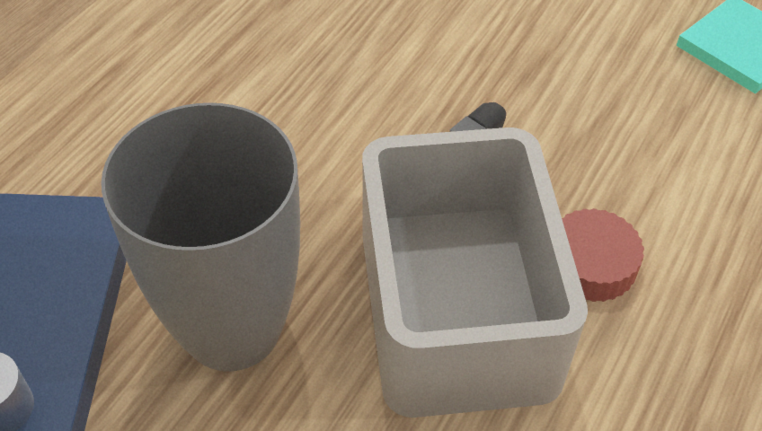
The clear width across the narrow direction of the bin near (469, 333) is 2.7 in.
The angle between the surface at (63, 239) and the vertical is 90°.
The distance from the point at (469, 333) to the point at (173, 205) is 5.6 in.
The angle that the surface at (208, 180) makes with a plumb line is 4°.
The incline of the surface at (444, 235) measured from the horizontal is 0°.
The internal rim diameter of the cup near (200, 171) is 2.8 in.
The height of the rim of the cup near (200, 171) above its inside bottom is 4.4 in.
